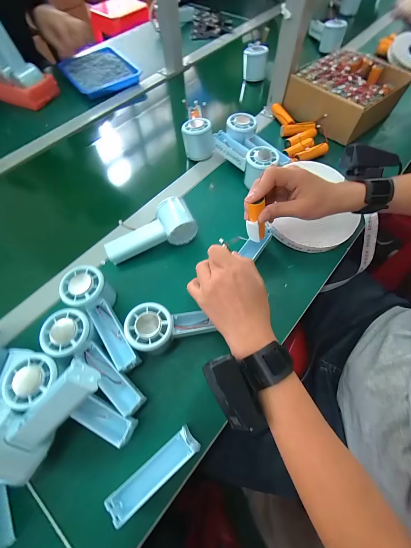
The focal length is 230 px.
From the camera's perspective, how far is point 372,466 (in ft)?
0.93

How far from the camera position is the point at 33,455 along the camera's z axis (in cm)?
22.6

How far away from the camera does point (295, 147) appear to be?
477 mm

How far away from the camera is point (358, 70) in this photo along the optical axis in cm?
51.3

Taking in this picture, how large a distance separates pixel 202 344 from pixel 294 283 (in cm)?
17.3

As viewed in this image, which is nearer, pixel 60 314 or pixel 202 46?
pixel 60 314

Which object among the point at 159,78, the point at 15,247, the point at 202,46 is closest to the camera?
the point at 159,78

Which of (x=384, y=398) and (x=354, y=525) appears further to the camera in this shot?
(x=384, y=398)

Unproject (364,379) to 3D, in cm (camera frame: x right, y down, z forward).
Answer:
(22.1, 14.8, 31.6)

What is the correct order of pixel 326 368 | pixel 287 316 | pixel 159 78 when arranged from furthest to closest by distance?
pixel 159 78
pixel 326 368
pixel 287 316

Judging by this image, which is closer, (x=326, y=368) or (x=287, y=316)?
(x=287, y=316)

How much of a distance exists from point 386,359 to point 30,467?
43.4 centimetres

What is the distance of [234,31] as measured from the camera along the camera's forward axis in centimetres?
80.9

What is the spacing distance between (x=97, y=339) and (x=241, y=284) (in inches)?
7.68

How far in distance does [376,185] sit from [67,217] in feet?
3.68

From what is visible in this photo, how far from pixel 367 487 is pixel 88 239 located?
1.21 metres

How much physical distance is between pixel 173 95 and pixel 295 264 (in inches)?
28.74

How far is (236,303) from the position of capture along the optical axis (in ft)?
0.84

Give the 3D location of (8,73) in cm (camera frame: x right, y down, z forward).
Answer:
(-48.1, -48.6, 57.7)

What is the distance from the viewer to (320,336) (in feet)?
1.33

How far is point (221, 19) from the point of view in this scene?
0.84m

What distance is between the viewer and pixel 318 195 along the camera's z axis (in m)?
0.29

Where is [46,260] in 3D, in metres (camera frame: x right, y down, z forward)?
(-0.735, -0.059, 1.057)
